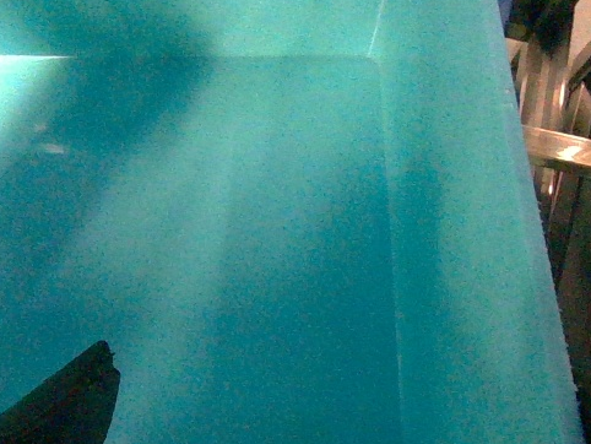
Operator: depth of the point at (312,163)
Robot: It's roughly 21.8 cm from the lens.
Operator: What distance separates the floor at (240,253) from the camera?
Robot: Around 19.6 cm.
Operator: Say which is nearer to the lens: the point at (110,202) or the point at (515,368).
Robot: The point at (515,368) sits closer.
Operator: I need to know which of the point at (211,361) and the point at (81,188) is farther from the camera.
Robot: The point at (81,188) is further.
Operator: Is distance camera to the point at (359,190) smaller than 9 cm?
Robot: No.
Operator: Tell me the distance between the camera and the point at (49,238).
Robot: Estimated at 20.4 cm.
